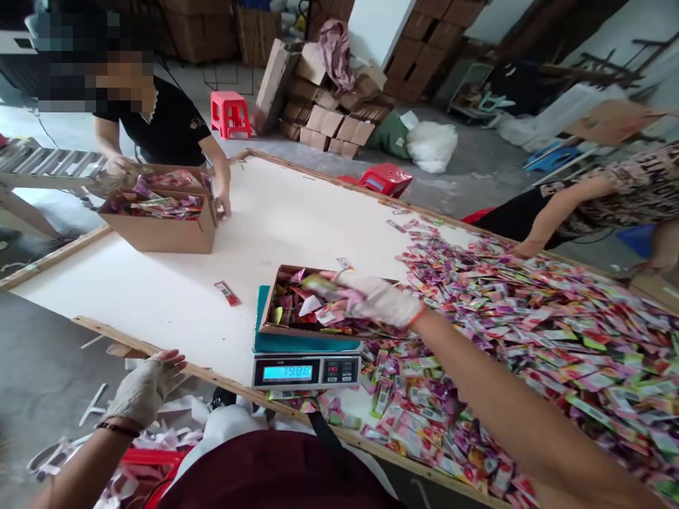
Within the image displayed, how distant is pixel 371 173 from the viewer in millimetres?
1747

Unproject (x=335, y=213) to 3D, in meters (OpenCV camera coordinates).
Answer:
(-0.024, -0.260, 1.085)

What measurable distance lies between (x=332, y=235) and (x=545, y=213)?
2.731 ft

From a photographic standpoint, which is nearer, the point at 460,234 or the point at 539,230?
the point at 539,230

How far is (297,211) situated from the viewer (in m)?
1.02

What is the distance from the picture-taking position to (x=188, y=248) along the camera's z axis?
642 millimetres

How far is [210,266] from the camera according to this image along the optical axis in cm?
68.2

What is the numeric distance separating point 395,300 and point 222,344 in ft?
1.72

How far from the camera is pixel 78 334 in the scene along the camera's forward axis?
0.90 metres

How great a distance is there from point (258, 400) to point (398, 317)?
18.76 inches

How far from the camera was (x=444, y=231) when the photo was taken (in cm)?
122.7

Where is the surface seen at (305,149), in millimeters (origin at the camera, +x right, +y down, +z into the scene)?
(-378, -1535, 2428)

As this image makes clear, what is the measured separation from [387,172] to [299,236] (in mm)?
1193

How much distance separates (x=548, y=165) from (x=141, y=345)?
5098 mm

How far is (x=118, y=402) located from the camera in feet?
0.82

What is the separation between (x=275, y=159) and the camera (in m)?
1.17

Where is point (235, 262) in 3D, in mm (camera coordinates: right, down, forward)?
(-363, 36, 727)

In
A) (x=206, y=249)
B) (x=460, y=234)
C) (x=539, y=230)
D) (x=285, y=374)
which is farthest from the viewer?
(x=460, y=234)

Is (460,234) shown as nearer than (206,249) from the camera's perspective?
No

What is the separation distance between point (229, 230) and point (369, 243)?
23.36 inches

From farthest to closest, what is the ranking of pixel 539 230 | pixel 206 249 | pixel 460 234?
1. pixel 460 234
2. pixel 539 230
3. pixel 206 249

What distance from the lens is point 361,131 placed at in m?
2.30
